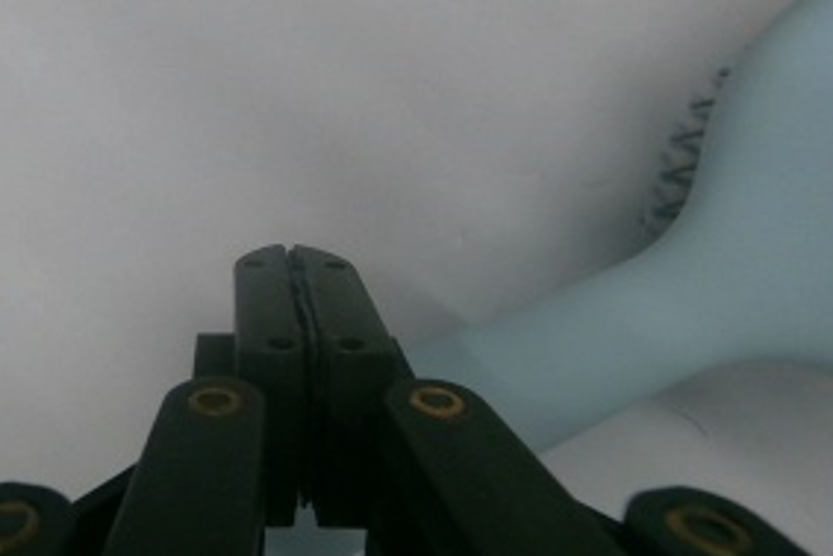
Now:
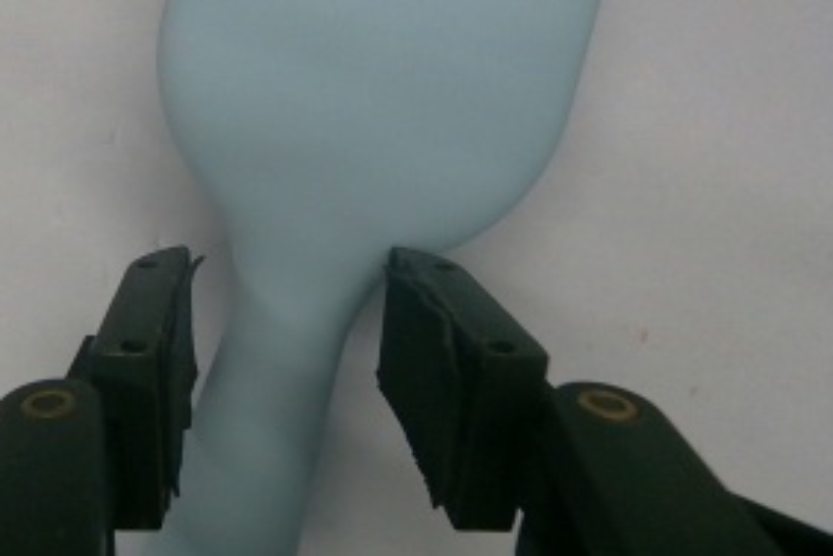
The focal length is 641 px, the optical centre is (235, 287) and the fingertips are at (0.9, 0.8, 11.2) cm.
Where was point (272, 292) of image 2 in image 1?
[727, 389]
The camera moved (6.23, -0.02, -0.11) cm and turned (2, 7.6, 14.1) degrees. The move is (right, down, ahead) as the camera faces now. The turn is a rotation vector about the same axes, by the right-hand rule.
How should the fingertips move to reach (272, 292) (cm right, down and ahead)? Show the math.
In image 1: (727, 389)
Lens distortion: small
Corrected for the turn = (727, 389) rotated by (-2, -7.6, -14.1) degrees = (617, 299)
Shift in x = 617 - 272 = 345 px
Pixels from centre = 617 - 235 = 382 px
Depth = (focal length × move right - pixels from centre × move ahead) / shift = (641 × 6.23 - 382 × (-0.11)) / 345 = (3993.43 - (-42.02)) / 345 = 4035.45 / 345 = 11.7 cm
Right of the camera = (x - centre x) × depth / focal length = (272 - 235) × 11.7 / 641 = 0.7 cm
Down from the camera = (y - centre y) × depth / focal length = (292 - 287) × 11.7 / 641 = 0.1 cm
Offset = (right, down, depth) - fingertips = (0.7, 0.1, 11.7) - (0.9, 0.8, 11.2) = (-0.2, -0.7, 0.5) cm
Would the fingertips close on that exact spot? maybe
